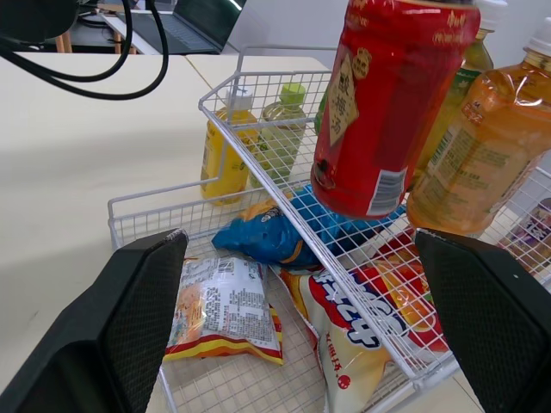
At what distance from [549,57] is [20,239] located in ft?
1.539

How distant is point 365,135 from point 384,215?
0.190 feet

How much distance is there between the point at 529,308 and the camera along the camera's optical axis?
6.0 cm

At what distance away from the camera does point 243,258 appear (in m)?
0.372

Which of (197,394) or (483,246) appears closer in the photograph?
(483,246)

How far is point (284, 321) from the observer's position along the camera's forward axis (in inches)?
13.33

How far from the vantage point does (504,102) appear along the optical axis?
19.3cm

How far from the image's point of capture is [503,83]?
198mm

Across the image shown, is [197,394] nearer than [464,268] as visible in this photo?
No

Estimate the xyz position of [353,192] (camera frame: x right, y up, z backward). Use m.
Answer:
(0.046, 0.010, -0.198)

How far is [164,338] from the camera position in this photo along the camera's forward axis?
8.3cm

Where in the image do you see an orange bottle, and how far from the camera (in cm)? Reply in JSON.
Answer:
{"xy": [473, 164], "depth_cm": 21.6}

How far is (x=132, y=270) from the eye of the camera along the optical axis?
69mm

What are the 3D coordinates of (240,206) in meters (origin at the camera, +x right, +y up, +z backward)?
(-0.047, 0.005, -0.446)

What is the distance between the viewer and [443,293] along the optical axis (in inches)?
3.39

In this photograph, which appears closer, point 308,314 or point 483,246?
point 483,246

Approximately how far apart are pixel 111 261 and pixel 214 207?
0.366 m
